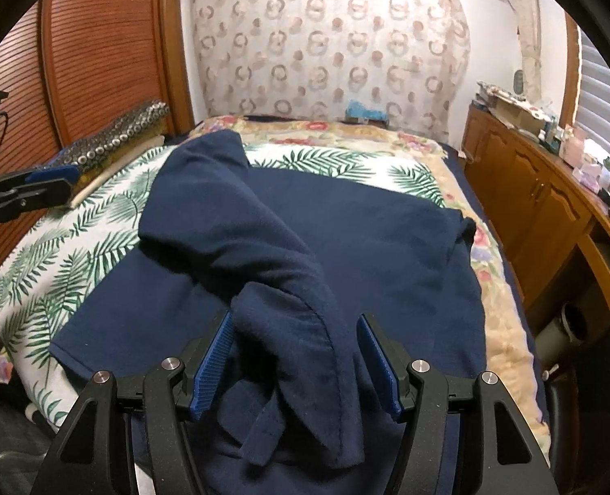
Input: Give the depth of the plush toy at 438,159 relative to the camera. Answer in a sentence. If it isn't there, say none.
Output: none
